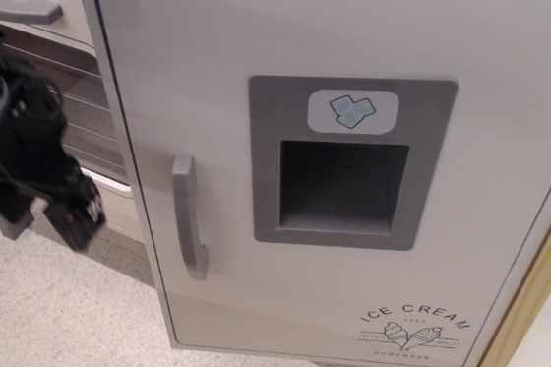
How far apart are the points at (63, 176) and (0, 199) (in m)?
0.077
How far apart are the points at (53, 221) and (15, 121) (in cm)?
6.1
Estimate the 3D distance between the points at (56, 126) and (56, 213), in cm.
4.9
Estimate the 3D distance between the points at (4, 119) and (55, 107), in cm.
3.5
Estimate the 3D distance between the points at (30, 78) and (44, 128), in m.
0.031
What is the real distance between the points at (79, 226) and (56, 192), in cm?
2.5
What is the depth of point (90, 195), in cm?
32.5
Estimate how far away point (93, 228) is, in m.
0.363
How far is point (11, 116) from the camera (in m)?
0.300
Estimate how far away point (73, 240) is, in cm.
34.5
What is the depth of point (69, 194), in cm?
31.9
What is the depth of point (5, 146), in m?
0.303
